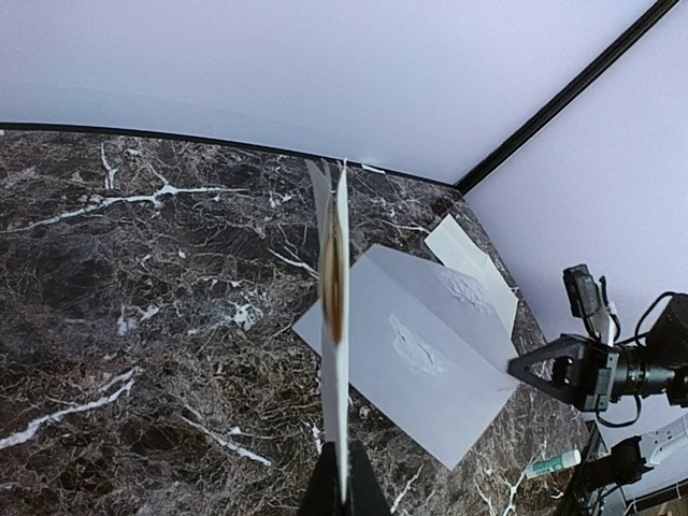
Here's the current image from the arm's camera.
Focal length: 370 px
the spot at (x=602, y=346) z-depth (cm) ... 29
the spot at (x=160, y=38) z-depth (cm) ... 32
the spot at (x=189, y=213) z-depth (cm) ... 37
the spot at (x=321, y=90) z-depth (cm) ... 49
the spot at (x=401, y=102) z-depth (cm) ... 58
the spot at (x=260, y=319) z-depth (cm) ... 35
